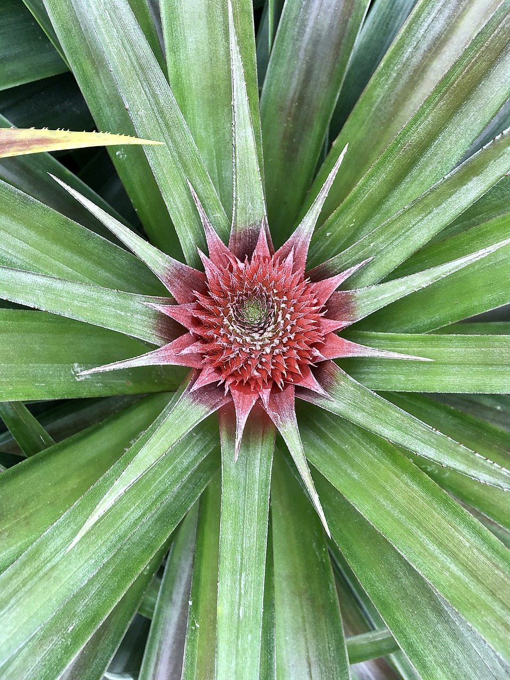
Q: How far away does the green leaf seen at (154, 448) sit from the point where this was shot? A rough figure will do.
A: ~276 millimetres
Q: What depth would a depth sensor at the camera report for the spot at (184, 2)? A rough figure will do.
A: ~351 millimetres
Q: What's the distance to the spot at (52, 569) from the camera position? A rough figure will do.
A: ~310 millimetres
Q: Is the spot at (466, 135) less than 660 millimetres from the camera? Write 1 for yes and 0 for no.
A: 1
Q: Taking depth into account, what's the distance between the spot at (466, 135) and the green leaf seen at (154, 448)? A rough figure will do.
A: ~221 millimetres
